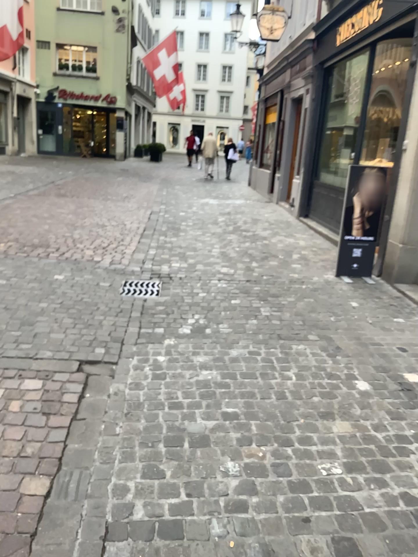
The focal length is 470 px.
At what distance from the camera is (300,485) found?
2002 millimetres

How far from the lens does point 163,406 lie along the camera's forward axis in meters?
2.51

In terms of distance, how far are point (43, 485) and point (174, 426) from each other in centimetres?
67

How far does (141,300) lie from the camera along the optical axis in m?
4.09

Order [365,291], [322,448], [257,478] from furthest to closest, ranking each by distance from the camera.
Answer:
[365,291]
[322,448]
[257,478]

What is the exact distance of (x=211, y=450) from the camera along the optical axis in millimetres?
2188

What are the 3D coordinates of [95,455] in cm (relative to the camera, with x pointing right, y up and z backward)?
(-51, -82, -211)

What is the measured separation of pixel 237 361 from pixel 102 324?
3.61 feet

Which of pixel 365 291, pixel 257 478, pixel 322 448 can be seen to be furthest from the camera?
pixel 365 291

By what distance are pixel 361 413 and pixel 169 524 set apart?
1.28 metres

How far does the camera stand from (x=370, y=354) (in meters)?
3.28

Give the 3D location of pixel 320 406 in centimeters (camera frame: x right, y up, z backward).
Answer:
(62, -75, -260)

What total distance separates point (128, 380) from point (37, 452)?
0.75 meters

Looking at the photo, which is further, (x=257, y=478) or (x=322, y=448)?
(x=322, y=448)

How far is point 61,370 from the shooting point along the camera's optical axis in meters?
2.80

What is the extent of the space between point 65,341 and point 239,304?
61.2 inches

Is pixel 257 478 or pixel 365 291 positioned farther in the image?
pixel 365 291

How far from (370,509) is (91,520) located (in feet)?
3.61

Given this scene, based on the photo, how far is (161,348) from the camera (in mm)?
3205

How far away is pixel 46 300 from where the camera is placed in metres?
3.87

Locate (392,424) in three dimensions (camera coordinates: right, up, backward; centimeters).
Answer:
(97, -80, -248)

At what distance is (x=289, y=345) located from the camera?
11.0 feet
